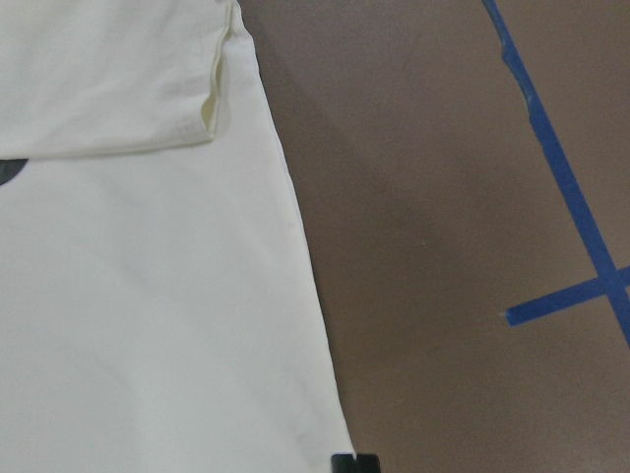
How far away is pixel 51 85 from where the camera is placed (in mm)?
314

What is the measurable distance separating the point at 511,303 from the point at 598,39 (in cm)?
16.0

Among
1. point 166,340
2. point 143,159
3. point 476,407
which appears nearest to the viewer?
point 476,407

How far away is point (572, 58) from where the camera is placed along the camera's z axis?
0.858 feet

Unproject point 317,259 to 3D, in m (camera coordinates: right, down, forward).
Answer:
(0.001, 0.015, 0.273)

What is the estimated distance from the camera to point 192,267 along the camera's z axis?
27.8cm

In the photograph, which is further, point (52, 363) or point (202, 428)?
point (52, 363)

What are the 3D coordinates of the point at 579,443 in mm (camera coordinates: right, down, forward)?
(138, 109, 237)

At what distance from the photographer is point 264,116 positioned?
28.7cm

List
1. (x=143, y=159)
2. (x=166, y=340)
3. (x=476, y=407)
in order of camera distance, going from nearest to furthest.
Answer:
(x=476, y=407)
(x=166, y=340)
(x=143, y=159)

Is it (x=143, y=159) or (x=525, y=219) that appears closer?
(x=525, y=219)

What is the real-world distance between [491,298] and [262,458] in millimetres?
151

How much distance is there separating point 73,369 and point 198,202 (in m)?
0.127

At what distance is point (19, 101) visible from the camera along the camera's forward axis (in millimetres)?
316

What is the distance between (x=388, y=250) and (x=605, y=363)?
128mm

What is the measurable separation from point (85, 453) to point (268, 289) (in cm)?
14.4

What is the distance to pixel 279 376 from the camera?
0.806 feet

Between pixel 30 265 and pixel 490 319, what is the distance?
0.956 feet

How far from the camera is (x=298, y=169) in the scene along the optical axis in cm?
28.1

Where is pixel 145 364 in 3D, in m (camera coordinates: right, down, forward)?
(-0.101, 0.076, 0.269)

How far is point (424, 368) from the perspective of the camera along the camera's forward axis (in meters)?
0.254

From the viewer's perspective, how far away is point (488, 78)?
0.880ft

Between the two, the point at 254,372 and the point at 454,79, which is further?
the point at 454,79
